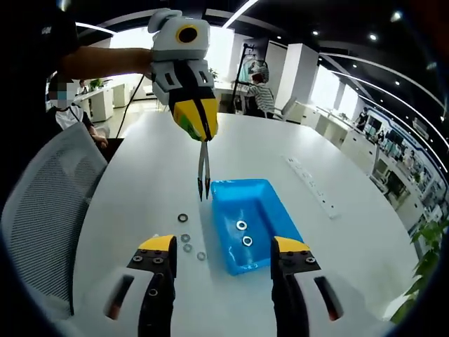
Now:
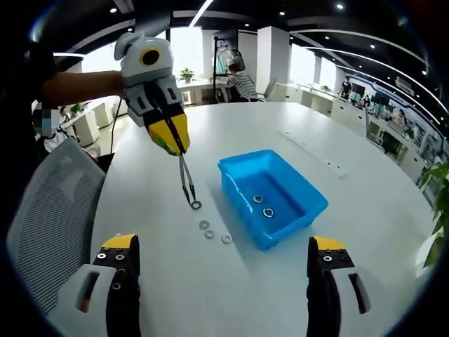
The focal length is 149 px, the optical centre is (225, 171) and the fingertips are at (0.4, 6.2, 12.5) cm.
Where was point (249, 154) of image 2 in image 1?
[243, 181]
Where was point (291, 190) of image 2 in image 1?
[275, 224]
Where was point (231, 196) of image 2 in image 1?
[216, 218]
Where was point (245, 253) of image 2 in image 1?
[216, 274]
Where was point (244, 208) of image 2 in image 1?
[223, 234]
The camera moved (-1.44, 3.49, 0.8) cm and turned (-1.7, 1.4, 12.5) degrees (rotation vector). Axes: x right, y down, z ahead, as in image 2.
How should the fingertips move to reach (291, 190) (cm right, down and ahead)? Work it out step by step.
Same point in image 1: (275, 224)
Lens distortion: too large to triangulate
Depth ~ 25.5 cm
Right of the camera ~ 12.2 cm
Down from the camera ~ 3.5 cm
Offset = (right, down, depth) - fingertips = (12.2, 3.5, 25.5) - (0.4, 6.2, 12.5) = (11.8, -2.7, 13.0) cm
Would closing now pinch that exact spot? no
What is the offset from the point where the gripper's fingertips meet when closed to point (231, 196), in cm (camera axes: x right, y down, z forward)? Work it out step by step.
Same point in image 1: (216, 218)
Lens distortion: too large to triangulate
Depth ~ 24.4 cm
Right of the camera = (x - centre x) * depth / focal length = (231 - 225) * 24.4 / 149 = 1.0 cm
Down from the camera = (y - centre y) * depth / focal length = (196 - 171) * 24.4 / 149 = 4.1 cm
Offset = (right, down, depth) - fingertips = (1.0, 4.1, 24.4) - (0.4, 6.2, 12.5) = (0.6, -2.1, 11.9) cm
Would closing now pinch that exact spot? no
